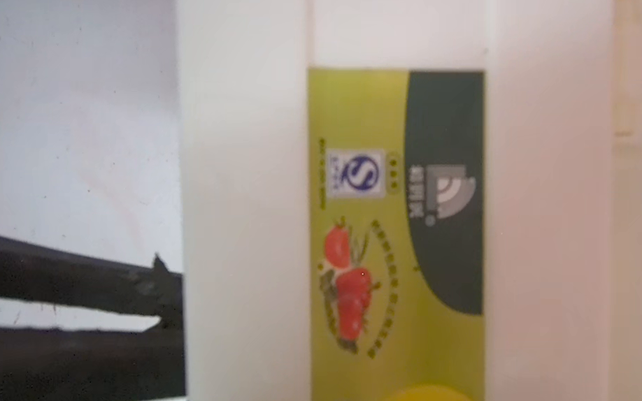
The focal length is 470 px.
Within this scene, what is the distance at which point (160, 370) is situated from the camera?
0.097 meters

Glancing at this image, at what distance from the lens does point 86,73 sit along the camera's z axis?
0.303m

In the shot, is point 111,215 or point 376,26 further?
point 111,215

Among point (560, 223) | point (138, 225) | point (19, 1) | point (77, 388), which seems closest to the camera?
point (560, 223)

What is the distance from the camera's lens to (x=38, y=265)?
0.122 m

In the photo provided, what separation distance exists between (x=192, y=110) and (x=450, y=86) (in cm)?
4.1

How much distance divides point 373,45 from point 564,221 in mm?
40

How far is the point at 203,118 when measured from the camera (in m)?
0.080

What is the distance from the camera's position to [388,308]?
0.252ft

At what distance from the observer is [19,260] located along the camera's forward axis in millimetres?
120

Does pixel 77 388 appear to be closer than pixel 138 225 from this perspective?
Yes

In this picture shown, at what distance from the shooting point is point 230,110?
80mm

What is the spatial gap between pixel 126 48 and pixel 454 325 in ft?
0.858

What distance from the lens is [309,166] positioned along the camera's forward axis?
0.078 meters

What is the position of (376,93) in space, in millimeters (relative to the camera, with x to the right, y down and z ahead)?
(9, -16, 76)

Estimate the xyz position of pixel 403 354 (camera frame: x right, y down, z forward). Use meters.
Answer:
(0.014, 0.024, 0.077)

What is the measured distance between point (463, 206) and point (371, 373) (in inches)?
1.19

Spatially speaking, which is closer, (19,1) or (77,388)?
(77,388)

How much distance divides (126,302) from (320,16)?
0.286 feet

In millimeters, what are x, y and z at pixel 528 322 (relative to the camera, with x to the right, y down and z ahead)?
(34, 19, 71)

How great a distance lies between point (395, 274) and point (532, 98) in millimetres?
34

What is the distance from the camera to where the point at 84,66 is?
304 mm

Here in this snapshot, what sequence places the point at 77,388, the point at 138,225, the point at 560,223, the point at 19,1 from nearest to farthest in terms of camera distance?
the point at 560,223, the point at 77,388, the point at 138,225, the point at 19,1
